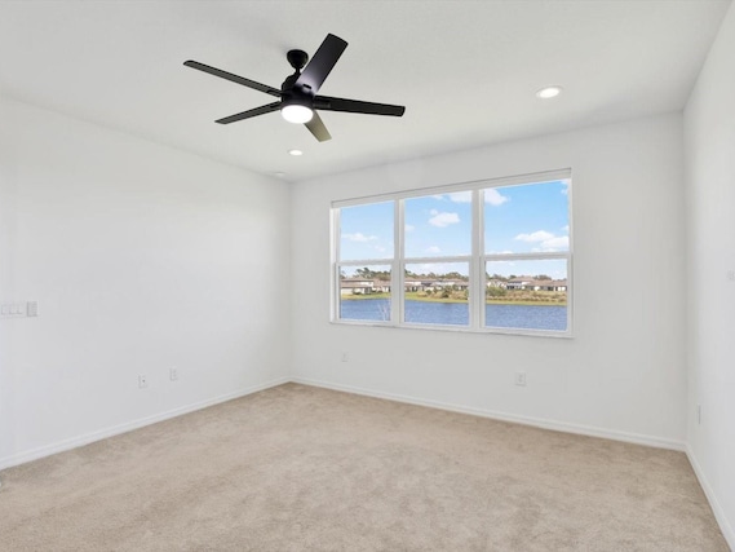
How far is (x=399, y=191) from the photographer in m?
4.49

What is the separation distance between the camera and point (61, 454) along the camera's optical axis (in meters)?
3.02

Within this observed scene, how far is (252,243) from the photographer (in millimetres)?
4801

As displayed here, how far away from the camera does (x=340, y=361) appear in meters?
4.87

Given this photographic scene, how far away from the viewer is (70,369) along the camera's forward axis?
3.16 metres

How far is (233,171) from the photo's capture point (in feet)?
14.9

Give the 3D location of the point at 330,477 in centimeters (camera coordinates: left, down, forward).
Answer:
(25, 135, 269)

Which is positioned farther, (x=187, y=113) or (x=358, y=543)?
(x=187, y=113)

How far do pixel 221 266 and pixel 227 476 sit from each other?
2.36 meters

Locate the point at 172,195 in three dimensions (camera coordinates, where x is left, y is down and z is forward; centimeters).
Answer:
(193, -79, 394)

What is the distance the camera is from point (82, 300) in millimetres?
3247

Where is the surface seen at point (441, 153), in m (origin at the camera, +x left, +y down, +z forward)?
(-0.76, -1.27, 4.17)

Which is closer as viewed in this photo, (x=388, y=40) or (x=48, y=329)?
(x=388, y=40)

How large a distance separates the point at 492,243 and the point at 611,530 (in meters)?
2.51

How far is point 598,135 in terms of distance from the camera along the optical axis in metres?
3.43

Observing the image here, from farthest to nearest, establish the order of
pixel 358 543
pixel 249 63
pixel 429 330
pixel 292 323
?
pixel 292 323 > pixel 429 330 > pixel 249 63 > pixel 358 543

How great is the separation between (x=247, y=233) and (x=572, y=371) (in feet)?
12.1

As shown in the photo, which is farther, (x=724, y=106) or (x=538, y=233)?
(x=538, y=233)

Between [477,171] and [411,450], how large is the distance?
2.66 m

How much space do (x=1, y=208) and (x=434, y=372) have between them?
3.87 meters

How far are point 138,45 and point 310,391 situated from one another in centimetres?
376

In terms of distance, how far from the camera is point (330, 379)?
195 inches

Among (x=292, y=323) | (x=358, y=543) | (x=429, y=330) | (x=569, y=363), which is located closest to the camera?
(x=358, y=543)
